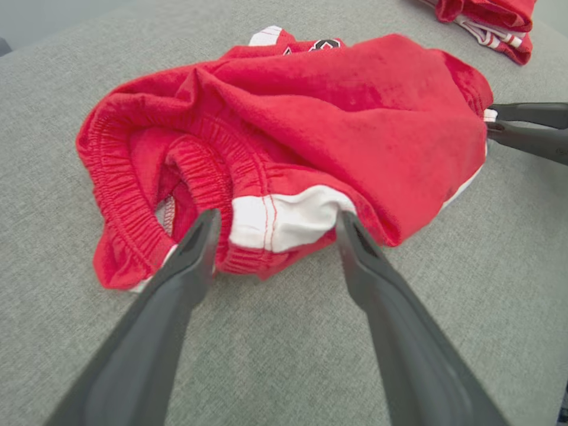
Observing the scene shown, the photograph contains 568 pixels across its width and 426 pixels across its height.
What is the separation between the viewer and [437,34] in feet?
1.008

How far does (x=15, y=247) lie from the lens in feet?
0.455

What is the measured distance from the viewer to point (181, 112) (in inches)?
5.28

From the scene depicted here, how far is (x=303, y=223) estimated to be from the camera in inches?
4.44

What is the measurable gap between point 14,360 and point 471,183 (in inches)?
11.55

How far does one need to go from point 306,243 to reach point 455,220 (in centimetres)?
13.8

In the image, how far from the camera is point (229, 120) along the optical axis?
13.2 centimetres

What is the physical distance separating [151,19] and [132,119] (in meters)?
0.180

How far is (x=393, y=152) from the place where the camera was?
15.2 centimetres

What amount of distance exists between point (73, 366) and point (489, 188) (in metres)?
0.284

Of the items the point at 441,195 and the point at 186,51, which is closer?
the point at 441,195

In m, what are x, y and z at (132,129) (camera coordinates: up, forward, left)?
(0.043, 0.143, 0.078)

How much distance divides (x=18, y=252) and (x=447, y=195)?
24.0cm

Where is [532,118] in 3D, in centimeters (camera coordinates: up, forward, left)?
(8.2, 24.8, -21.3)

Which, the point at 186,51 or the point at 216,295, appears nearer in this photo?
the point at 216,295

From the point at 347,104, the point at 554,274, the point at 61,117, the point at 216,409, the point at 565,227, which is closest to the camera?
the point at 216,409

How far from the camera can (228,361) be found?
13.7 cm

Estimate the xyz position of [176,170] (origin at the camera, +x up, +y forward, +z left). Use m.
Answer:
(0.022, 0.143, 0.055)

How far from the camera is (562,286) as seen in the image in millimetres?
212

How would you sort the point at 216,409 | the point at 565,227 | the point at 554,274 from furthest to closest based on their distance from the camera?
the point at 565,227
the point at 554,274
the point at 216,409

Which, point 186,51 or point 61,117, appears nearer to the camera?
point 61,117

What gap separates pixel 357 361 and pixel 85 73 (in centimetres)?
26.6

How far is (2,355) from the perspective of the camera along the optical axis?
4.67 inches
